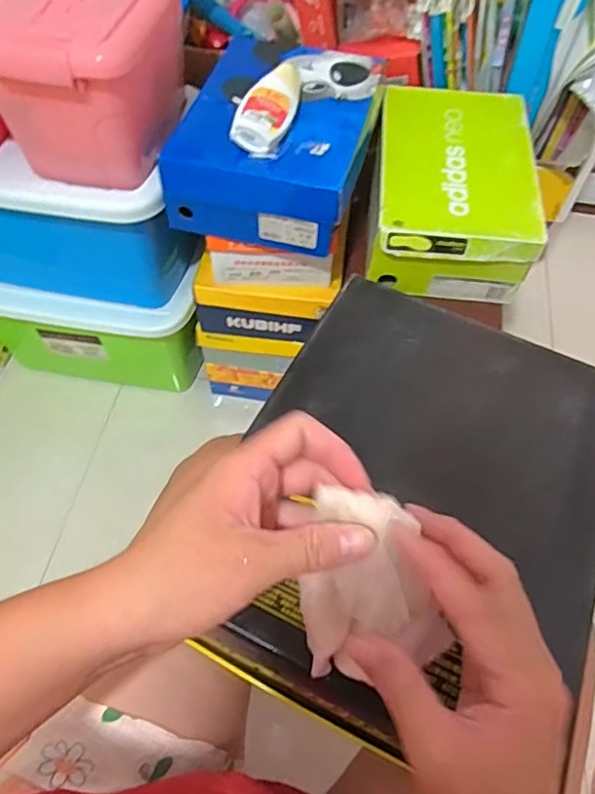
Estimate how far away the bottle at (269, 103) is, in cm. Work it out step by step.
Endpoints: (294, 64), (243, 150)
True size ≈ 11.5 cm
Size in the image = √((294 − 243)² + (150 − 64)²) = 100 px
Focal length ≈ 560 px
Depth = focal length × true size ÷ size in the image = 560 × 11.5 ÷ 100 = 64.4 cm
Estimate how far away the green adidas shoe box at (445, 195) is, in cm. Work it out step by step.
Endpoints: (456, 91), (456, 300)
True size ≈ 27.9 cm
Size in the image = 300 − 91 = 209 px
Depth = focal length × true size ÷ size in the image = 560 × 27.9 ÷ 209 = 74.8 cm
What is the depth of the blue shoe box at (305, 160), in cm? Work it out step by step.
Endpoints: (295, 48), (236, 241)
True size ≈ 25.4 cm
Size in the image = √((295 − 236)² + (241 − 48)²) = 202 px
Depth = focal length × true size ÷ size in the image = 560 × 25.4 ÷ 202 = 70.4 cm
